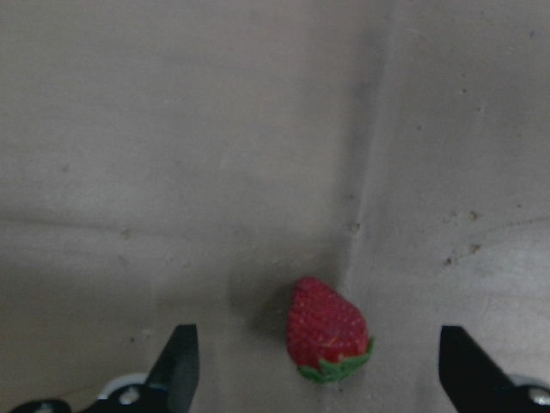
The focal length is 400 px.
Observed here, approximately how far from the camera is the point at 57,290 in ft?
0.48

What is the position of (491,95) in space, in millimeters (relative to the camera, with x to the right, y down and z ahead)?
(90, -47, 166)

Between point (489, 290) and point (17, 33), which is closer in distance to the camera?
point (17, 33)

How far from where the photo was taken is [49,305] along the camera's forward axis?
146 mm

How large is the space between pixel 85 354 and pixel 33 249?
0.04m

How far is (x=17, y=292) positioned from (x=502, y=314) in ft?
0.65

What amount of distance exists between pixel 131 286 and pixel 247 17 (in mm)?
109

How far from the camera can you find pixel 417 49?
159 mm

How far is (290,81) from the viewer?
0.500ft

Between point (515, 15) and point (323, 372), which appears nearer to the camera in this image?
point (323, 372)

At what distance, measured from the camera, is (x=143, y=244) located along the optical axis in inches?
5.88

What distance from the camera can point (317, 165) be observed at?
0.16 m

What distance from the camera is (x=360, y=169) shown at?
0.525 ft

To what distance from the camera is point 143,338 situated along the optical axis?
0.15 m

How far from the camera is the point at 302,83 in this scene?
0.15 m

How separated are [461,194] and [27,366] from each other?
18.3 cm

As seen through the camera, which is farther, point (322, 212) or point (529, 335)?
point (529, 335)

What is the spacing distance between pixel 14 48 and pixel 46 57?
1.1cm

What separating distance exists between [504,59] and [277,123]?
0.10 meters

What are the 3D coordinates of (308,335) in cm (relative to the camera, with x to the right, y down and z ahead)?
(1.1, 4.6, 14.3)

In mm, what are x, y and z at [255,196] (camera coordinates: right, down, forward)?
(-8, -4, 154)
